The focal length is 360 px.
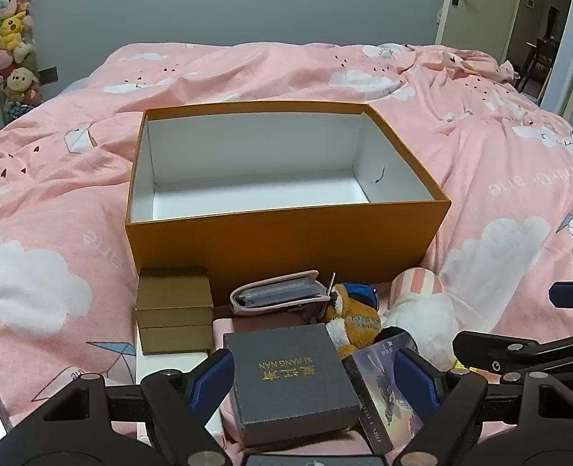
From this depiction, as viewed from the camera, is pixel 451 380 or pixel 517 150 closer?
pixel 451 380

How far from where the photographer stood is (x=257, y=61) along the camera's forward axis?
28.15 inches

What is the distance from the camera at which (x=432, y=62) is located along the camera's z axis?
106.1 centimetres

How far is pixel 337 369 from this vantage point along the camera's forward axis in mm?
213

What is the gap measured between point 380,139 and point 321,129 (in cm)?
8.1

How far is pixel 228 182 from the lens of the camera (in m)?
0.48

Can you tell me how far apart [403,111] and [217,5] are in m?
1.48

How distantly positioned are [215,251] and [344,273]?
0.13 metres

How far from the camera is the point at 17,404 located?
0.15m

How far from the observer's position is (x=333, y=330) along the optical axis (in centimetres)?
26.4

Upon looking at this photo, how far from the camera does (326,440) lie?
0.656 ft

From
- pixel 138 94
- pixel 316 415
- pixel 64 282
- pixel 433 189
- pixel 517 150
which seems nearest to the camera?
pixel 316 415

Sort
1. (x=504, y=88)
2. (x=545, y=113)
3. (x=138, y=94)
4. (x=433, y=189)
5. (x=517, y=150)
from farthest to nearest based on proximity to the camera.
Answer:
(x=504, y=88), (x=545, y=113), (x=138, y=94), (x=517, y=150), (x=433, y=189)

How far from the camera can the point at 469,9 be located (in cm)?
165.0

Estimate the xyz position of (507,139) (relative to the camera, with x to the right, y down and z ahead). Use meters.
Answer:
(0.298, -0.136, 0.419)

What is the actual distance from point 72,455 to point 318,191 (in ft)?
1.49

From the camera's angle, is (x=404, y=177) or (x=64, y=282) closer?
(x=64, y=282)

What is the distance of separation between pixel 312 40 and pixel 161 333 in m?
2.03

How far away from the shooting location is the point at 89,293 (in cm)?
24.9

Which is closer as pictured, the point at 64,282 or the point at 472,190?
the point at 64,282

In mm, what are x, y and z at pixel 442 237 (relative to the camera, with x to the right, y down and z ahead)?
(166, 3, 362)

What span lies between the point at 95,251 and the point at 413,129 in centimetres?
58.5

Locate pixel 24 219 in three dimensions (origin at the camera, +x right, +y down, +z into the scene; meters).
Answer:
(-0.243, -0.019, 0.271)
